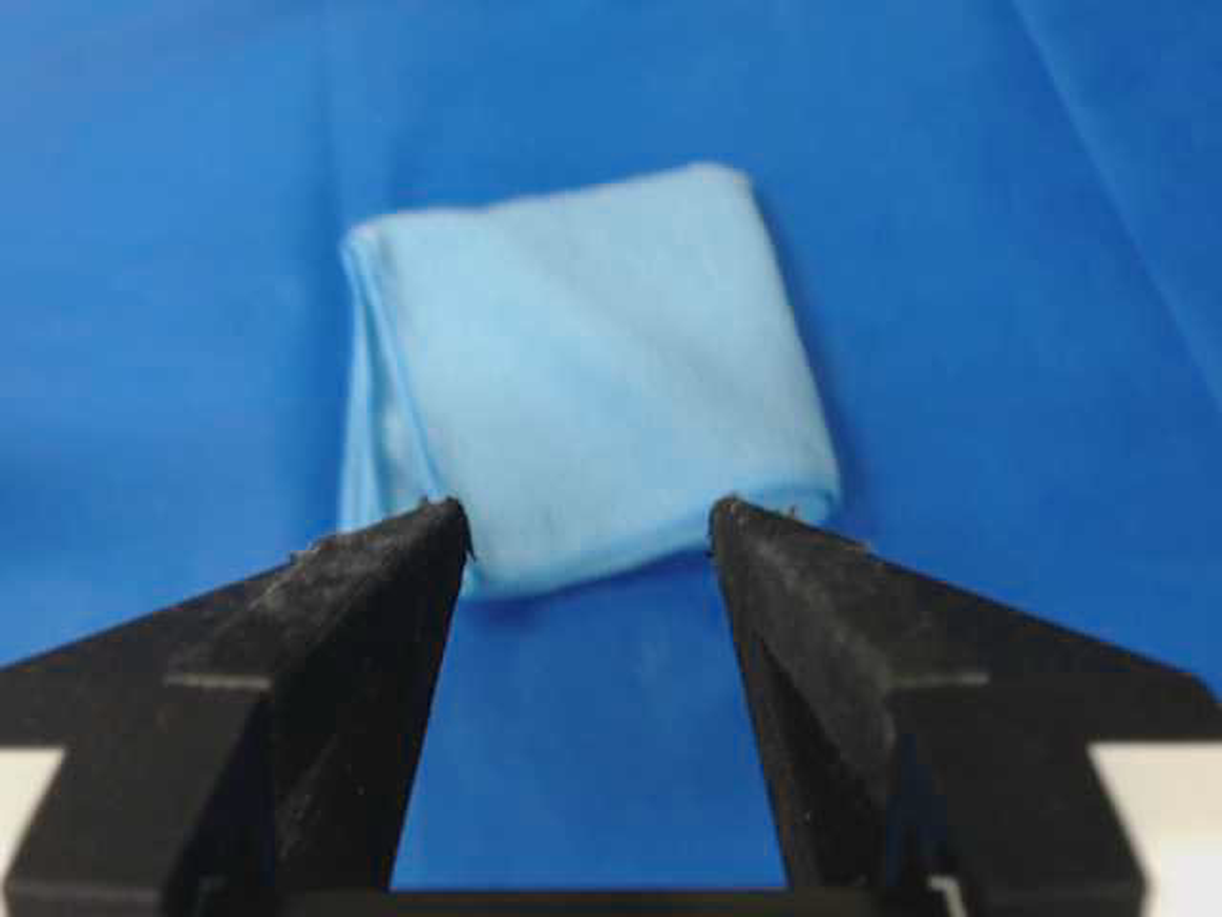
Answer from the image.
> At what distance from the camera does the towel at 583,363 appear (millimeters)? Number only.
399
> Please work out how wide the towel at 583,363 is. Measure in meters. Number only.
0.152
